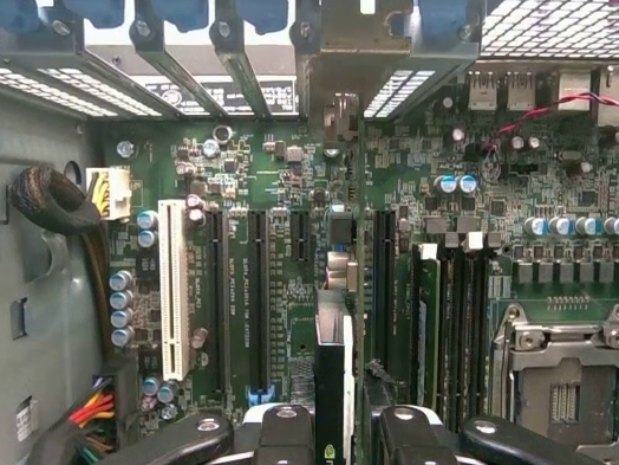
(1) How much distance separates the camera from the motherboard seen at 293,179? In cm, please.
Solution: 22.8 cm.
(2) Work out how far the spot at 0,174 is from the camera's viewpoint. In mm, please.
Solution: 162 mm.
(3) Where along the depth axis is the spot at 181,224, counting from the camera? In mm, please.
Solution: 219 mm.
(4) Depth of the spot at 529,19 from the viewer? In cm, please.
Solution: 14.6 cm.
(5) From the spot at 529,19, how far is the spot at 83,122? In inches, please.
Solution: 7.5 in.
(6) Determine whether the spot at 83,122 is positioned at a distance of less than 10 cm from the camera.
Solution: No.
